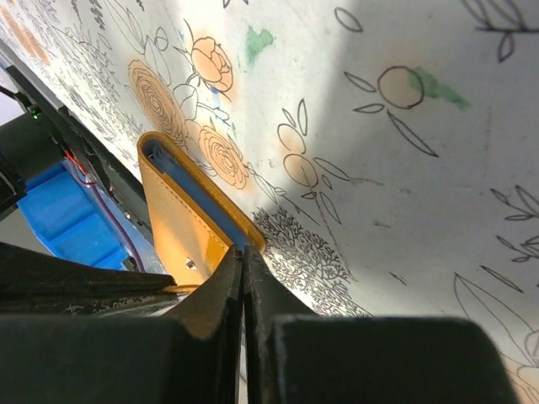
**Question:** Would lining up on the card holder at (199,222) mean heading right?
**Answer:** No

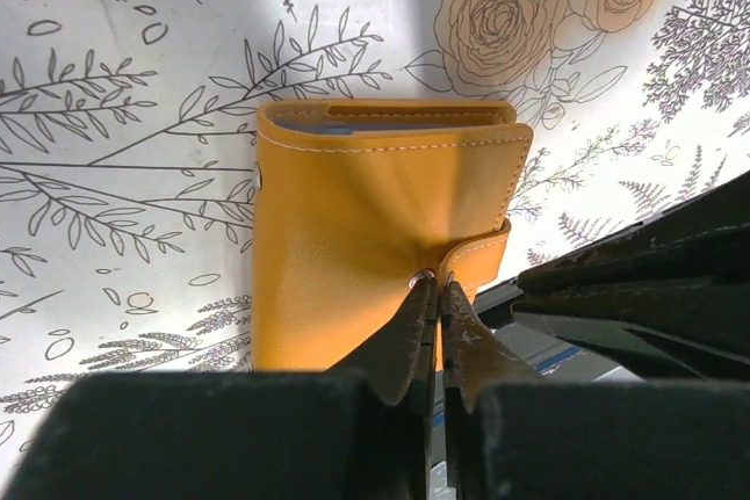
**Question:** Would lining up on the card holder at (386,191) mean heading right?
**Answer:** No

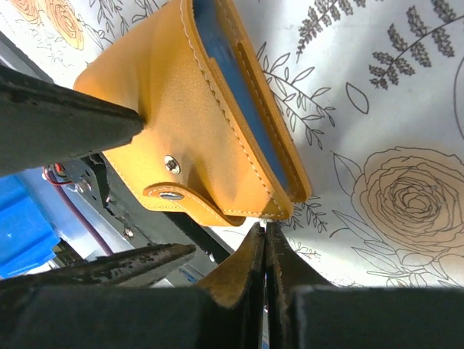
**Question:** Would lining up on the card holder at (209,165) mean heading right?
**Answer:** No

